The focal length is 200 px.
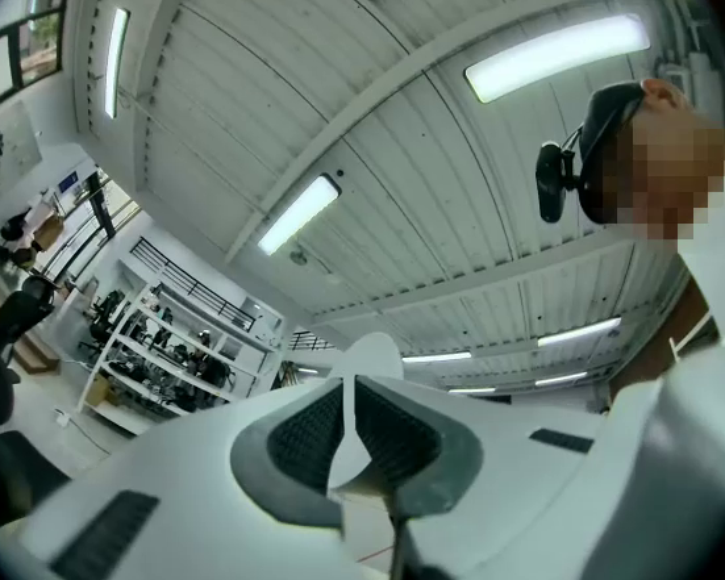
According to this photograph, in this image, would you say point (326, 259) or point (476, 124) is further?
point (326, 259)

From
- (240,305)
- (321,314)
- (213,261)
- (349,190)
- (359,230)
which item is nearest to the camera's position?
(349,190)

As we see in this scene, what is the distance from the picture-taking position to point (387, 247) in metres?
2.124

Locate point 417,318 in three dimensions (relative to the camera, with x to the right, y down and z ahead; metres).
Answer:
(0.897, 0.474, 3.189)

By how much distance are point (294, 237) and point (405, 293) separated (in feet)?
5.272

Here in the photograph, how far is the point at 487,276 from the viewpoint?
1.962m

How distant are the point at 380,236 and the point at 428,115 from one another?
1.181 m

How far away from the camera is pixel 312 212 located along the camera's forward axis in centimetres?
147.3

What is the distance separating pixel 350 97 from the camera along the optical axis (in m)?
1.017

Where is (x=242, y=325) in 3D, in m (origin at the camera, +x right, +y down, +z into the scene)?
(-5.365, 1.660, 8.072)

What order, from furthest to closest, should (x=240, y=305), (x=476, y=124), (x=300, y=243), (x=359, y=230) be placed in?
(x=240, y=305) > (x=300, y=243) > (x=359, y=230) > (x=476, y=124)

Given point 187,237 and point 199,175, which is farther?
point 187,237

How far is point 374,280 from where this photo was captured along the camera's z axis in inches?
104.36

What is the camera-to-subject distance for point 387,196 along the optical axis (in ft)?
5.349

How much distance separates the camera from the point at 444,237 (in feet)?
6.078

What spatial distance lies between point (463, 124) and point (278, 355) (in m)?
3.547

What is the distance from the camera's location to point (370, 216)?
1835 mm

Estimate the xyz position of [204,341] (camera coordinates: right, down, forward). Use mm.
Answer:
(-3320, 1136, 3474)

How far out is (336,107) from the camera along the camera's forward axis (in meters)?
1.084

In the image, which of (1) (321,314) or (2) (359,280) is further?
(1) (321,314)

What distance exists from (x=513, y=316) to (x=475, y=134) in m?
2.580

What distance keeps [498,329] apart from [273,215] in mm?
3685

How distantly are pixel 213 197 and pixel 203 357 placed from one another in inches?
125.99
